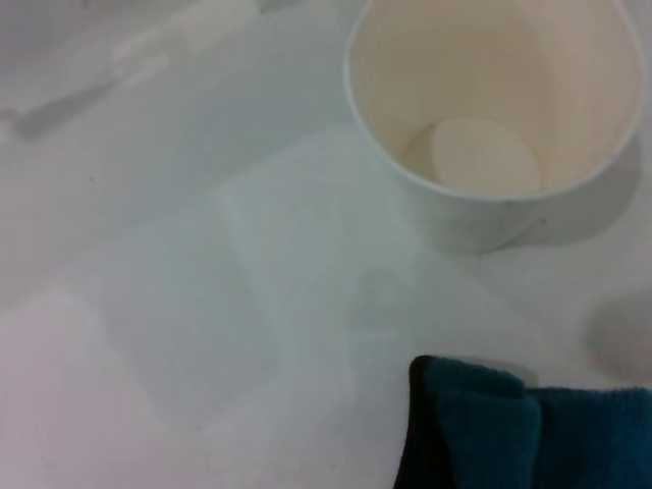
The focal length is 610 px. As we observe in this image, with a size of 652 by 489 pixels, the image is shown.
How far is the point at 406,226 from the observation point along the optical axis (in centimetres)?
23.1

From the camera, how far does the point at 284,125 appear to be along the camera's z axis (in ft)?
0.82

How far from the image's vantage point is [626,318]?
214 mm

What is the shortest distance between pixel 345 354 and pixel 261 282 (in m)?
0.04

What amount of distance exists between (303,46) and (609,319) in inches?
6.26

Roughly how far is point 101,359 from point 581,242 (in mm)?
180

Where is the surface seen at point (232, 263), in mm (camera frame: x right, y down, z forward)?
(-38, 7, 235)

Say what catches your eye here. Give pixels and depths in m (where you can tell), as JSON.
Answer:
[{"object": "table", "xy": [376, 295], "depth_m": 0.226}, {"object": "rag", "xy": [529, 434]}]

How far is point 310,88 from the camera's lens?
252 mm

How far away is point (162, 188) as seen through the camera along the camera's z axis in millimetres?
247

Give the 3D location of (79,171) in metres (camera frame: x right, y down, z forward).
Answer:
(-0.103, -0.030, 0.254)

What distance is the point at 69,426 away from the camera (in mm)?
225

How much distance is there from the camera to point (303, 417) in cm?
21.7

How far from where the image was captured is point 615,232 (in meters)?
0.22

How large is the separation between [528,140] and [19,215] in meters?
0.20
